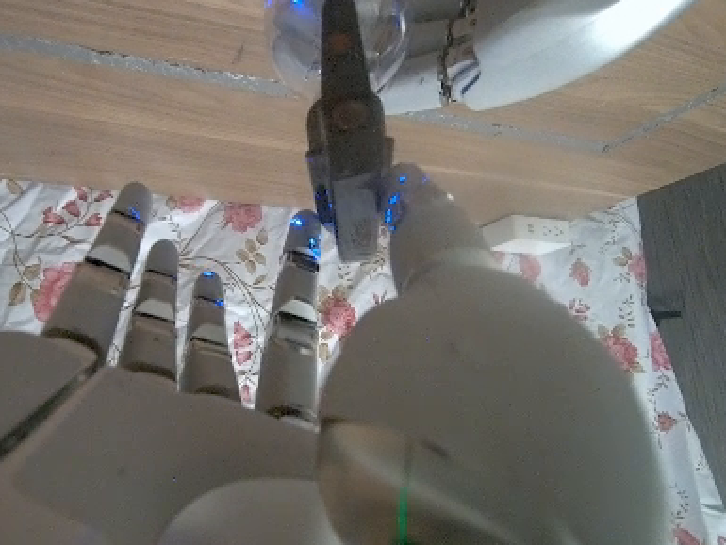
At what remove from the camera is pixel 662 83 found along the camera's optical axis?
0.502 metres

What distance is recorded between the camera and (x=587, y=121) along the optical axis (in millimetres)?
553

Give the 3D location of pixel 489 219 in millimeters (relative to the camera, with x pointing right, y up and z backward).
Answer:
(215, 86, -834)

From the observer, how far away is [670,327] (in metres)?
1.811

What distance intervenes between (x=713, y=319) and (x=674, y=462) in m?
1.077

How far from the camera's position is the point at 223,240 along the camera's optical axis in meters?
0.604

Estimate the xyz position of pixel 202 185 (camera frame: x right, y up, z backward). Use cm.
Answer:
(-22.6, 11.2, -56.2)

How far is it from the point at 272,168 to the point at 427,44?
373 mm

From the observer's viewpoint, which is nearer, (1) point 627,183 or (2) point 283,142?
(2) point 283,142

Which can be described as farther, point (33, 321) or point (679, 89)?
point (679, 89)

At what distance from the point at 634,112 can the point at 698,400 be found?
1.572 meters

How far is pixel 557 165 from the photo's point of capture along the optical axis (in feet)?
2.134

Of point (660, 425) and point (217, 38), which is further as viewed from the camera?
point (660, 425)

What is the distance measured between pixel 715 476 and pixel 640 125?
160.8 centimetres

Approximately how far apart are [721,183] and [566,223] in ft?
3.931

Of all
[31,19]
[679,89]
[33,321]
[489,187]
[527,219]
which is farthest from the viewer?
[527,219]

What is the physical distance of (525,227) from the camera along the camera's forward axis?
83.2cm

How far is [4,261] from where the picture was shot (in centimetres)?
45.6

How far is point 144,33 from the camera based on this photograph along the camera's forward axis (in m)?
0.313

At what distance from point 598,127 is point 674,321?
152.4 cm

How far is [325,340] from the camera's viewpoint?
62.3 centimetres

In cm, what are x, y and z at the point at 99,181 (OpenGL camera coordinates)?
(-35.2, 11.3, -51.0)

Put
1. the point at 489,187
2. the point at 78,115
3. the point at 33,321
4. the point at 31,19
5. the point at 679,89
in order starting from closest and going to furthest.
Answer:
the point at 31,19
the point at 78,115
the point at 33,321
the point at 679,89
the point at 489,187
